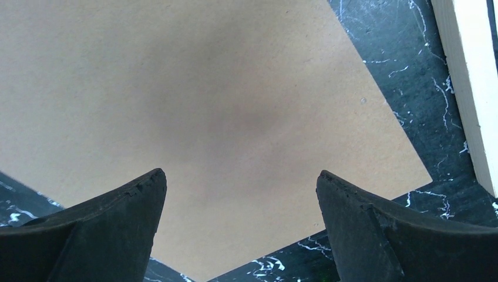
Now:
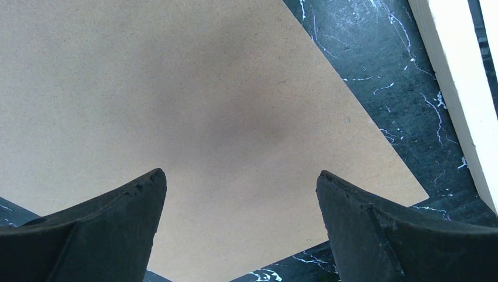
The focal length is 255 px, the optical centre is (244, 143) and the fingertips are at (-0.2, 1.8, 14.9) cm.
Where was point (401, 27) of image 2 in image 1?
[418, 12]
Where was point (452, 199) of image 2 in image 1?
[452, 184]
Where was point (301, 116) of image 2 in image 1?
[321, 95]
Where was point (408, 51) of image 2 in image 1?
[423, 36]
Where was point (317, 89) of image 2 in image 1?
[338, 68]
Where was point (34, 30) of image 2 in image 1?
out of view
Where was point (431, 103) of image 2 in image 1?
[440, 87]
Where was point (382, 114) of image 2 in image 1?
[395, 97]
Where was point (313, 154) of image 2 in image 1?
[329, 134]
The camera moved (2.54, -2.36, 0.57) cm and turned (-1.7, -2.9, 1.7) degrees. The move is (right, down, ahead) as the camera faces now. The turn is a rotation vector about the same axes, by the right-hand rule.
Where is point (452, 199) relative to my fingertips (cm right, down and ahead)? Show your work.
Match in image 1: (452, 184)
Lens distortion: small
Corrected for the turn = (452, 184) rotated by (1.7, 2.9, -1.7) degrees = (475, 171)
Parallax in y = 171 − 199 = -28 px
Pixels from centre = 171 − 143 = 28 px
Depth = (focal length × move down − pixels from centre × move ahead) / parallax = (255 × (-2.36) − 28 × 0.57) / (-28) = (-601.8 − 15.96) / (-28) = -617.76 / (-28) = 22.1 cm
Right of the camera ≈ 18.4 cm
Down from the camera ≈ 4.9 cm
Offset = (right, down, depth) − fingertips = (18.4, 4.9, 22.1) − (-0.2, 1.8, 14.9) = (18.6, 3.1, 7.2) cm
Would the fingertips close on that exact spot? no
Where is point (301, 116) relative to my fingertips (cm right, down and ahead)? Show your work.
Match in image 1: (321, 95)
Lens distortion: small
Corrected for the turn = (321, 95) rotated by (1.7, 2.9, -1.7) degrees = (334, 84)
Parallax in x = 334 − 301 = 33 px
Pixels from centre = 334 − 244 = 90 px
Depth = (focal length × move right − pixels from centre × move ahead) / parallax = (255 × 2.54 − 90 × 0.57) / 33 = (647.7 − 51.3) / 33 = 596.4 / 33 = 18.1 cm
Right of the camera = (x − centre x) × depth / focal length = (301 − 244) × 18.1 / 255 = 4.0 cm
Down from the camera = (y − centre y) × depth / focal length = (116 − 143) × 18.1 / 255 = -1.9 cm
Offset = (right, down, depth) − fingertips = (4.0, -1.9, 18.1) − (-0.2, 1.8, 14.9) = (4.2, -3.7, 3.2) cm
Would the fingertips close on that exact spot? no
